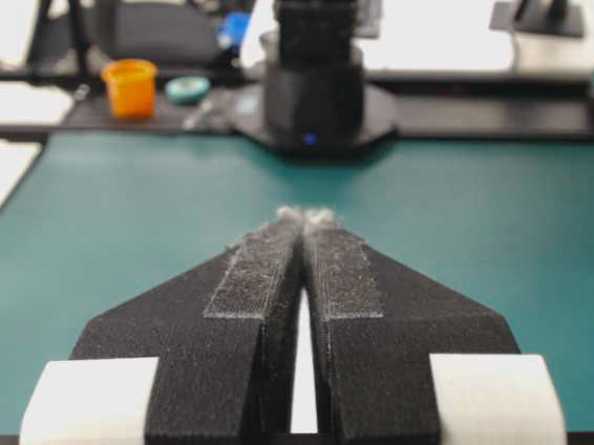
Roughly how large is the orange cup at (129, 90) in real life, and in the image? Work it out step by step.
Physical size ~ 7.8 cm
Endpoints: (129, 60), (129, 119)
Size in the image = 119 - 60 = 59 px
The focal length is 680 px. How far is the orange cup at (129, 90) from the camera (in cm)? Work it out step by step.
Depth = focal length * physical size / size in the image = 680 * 7.8 / 59 = 89.9 cm
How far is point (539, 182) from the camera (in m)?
0.759
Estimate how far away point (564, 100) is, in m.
0.935
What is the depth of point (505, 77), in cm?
96.2
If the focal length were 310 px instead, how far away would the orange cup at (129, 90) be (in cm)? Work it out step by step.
Depth = focal length * physical size / size in the image = 310 * 7.8 / 59 = 41.0 cm
